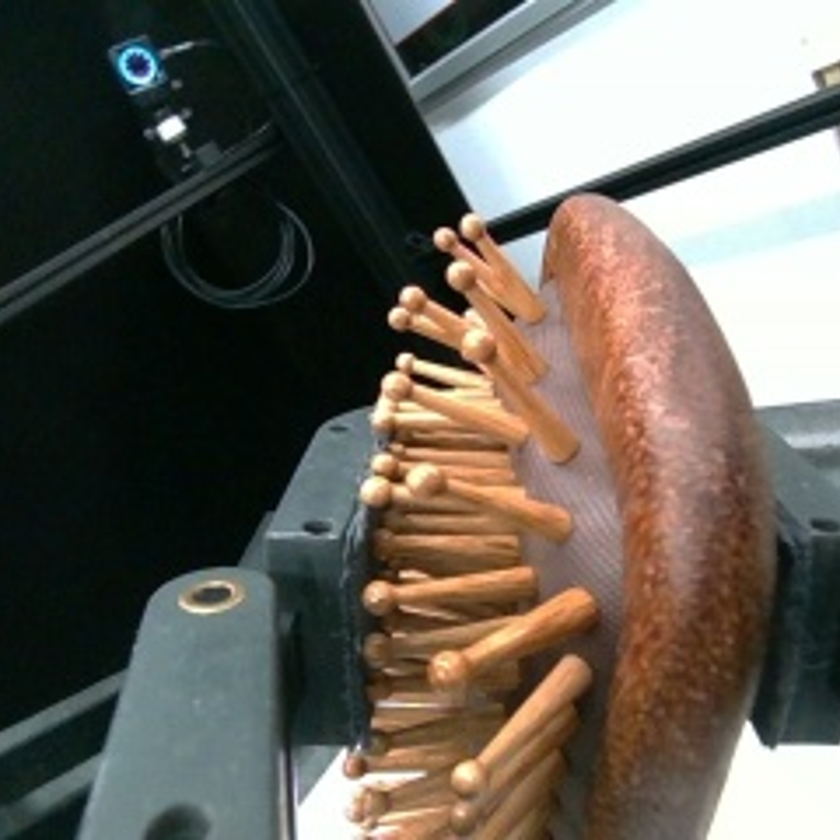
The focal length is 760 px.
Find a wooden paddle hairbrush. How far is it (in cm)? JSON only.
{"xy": [568, 495], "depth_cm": 9.2}
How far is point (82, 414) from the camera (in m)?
1.183
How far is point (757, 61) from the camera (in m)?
1.146
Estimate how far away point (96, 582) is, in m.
1.183
